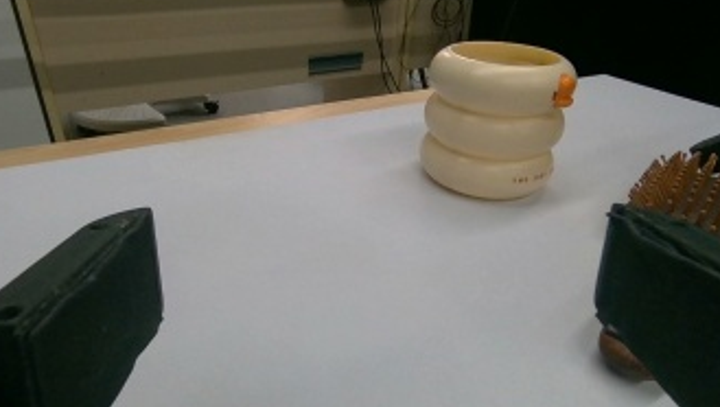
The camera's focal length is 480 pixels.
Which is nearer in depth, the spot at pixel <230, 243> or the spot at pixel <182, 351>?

the spot at pixel <182, 351>

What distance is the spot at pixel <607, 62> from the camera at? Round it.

113 cm

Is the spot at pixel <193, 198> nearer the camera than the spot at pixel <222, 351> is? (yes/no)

no

